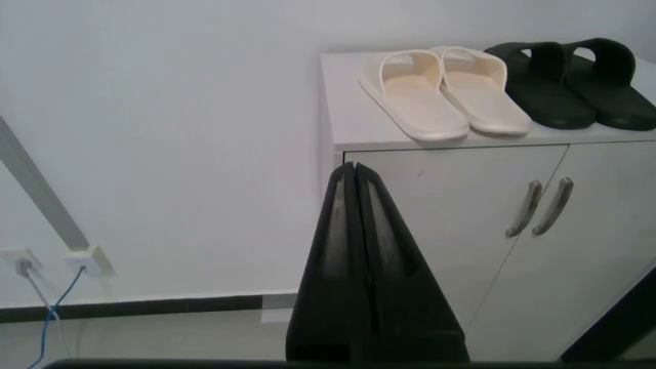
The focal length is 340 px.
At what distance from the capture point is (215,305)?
0.888 metres

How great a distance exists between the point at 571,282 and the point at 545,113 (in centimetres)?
31.5

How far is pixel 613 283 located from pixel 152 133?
0.788m

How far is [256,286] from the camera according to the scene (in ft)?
2.842

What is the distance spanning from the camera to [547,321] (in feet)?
1.951

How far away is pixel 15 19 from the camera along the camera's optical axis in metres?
0.449

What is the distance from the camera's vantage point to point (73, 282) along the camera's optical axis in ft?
2.563

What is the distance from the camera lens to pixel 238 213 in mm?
698

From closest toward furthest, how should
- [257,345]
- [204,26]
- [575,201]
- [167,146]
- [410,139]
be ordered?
[410,139]
[575,201]
[204,26]
[167,146]
[257,345]

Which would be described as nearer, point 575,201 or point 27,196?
point 575,201

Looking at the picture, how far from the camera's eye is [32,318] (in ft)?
2.836

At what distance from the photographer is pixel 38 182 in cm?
60.4

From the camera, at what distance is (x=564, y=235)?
1.414 feet

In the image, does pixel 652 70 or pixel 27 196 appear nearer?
pixel 652 70

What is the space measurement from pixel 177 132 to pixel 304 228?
1.053 ft

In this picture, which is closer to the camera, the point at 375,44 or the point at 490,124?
the point at 490,124

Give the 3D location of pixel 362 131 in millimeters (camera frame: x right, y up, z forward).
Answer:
(34, 55, 320)

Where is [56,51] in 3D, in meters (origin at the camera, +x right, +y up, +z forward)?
(-0.386, 0.198, 0.476)

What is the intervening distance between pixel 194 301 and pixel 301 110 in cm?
60.3

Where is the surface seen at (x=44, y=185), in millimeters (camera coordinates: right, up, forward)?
(-517, 9, 611)

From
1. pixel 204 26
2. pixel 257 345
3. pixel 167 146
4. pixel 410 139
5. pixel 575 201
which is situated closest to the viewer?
pixel 410 139

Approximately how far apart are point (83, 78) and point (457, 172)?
546 mm

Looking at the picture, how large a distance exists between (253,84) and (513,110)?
1.225ft
